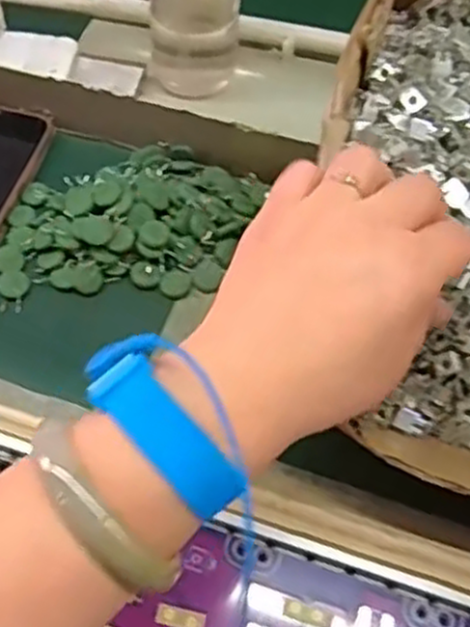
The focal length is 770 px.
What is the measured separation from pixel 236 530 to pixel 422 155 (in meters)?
0.204

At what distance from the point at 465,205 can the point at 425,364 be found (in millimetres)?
81

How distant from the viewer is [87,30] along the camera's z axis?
71.2 centimetres

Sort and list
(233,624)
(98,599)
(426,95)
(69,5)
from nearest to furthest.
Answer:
1. (98,599)
2. (233,624)
3. (426,95)
4. (69,5)

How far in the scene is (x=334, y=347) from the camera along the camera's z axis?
0.269 meters

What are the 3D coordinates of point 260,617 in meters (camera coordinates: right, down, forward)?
(0.010, 0.136, 0.360)

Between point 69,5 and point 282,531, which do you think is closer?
point 282,531

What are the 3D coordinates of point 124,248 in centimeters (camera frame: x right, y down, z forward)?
(-6.2, -3.7, 42.8)

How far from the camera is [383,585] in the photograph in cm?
37.4

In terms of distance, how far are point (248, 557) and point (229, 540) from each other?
0.45 inches

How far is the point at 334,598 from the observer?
0.367m

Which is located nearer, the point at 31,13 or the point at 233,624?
the point at 233,624

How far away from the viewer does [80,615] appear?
24.8 centimetres

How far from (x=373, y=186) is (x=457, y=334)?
9.9 cm

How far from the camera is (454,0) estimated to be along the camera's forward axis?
419 millimetres

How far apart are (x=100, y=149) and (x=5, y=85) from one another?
0.247 ft

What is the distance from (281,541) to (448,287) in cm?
14.5

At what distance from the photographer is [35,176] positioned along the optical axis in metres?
0.474

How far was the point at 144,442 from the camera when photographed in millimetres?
259

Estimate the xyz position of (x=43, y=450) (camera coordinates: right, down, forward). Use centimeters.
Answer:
(-6.4, 4.6, 25.8)

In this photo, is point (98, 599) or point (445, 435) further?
point (445, 435)

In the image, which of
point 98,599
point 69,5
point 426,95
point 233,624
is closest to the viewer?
point 98,599

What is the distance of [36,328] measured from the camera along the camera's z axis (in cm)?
41.8
